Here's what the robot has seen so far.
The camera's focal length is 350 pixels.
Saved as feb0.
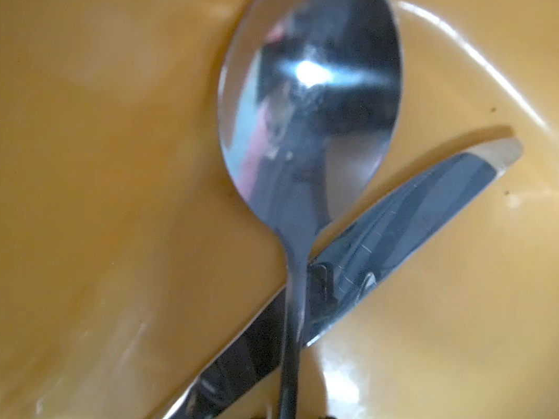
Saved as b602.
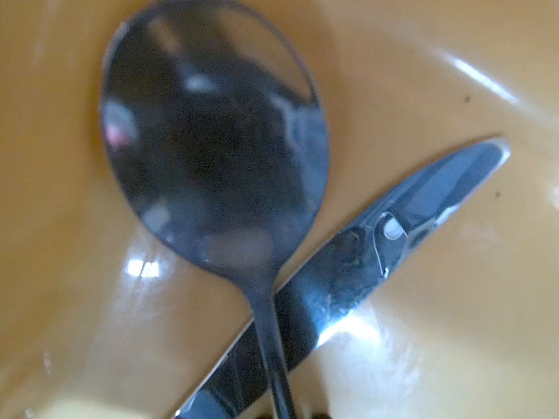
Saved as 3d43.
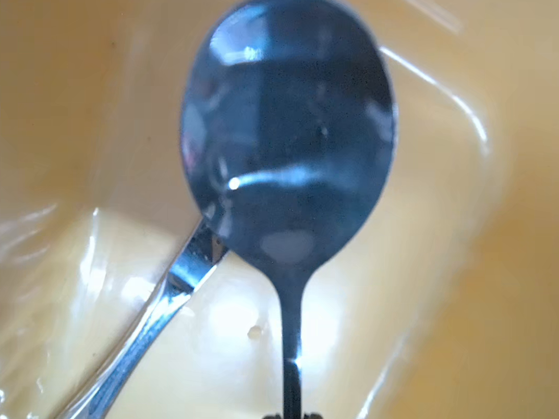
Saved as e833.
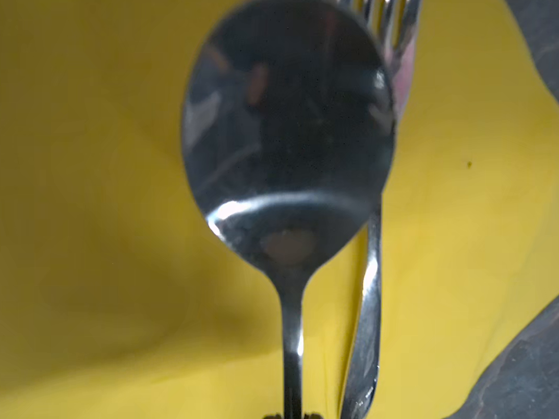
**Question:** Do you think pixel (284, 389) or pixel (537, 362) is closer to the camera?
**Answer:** Pixel (284, 389)

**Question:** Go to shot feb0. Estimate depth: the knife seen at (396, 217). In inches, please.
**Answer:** Around 3.2 in

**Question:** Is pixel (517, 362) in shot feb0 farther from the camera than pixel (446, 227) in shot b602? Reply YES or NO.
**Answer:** YES

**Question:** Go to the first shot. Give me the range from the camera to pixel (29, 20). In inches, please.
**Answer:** Around 2.5 in

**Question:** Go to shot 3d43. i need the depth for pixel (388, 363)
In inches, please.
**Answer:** Around 6.1 in

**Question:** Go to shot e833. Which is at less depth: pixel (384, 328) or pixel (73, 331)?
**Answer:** Pixel (73, 331)

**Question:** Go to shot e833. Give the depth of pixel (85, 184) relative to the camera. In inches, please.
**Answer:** Around 3.2 in

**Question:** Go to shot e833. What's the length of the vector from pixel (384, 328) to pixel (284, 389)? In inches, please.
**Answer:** Around 2.1 in

